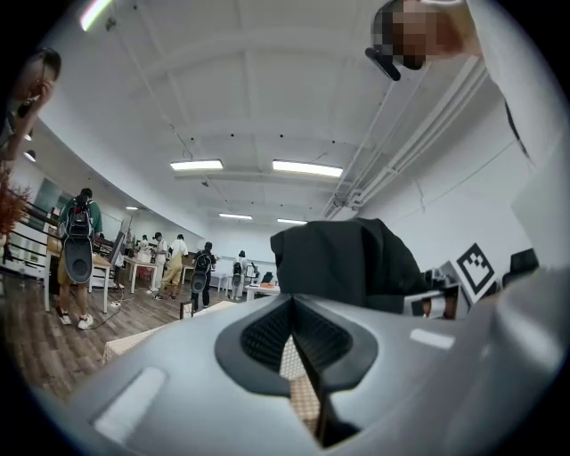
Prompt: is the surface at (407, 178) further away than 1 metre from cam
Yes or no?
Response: yes

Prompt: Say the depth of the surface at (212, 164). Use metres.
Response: 2.057 metres

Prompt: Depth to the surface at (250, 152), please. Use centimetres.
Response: 275.0 centimetres

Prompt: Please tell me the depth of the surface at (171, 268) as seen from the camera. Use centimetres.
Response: 251.5 centimetres

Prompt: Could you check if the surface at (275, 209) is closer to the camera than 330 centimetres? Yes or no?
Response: no

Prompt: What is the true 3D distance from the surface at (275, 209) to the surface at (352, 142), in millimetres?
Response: 3237 millimetres

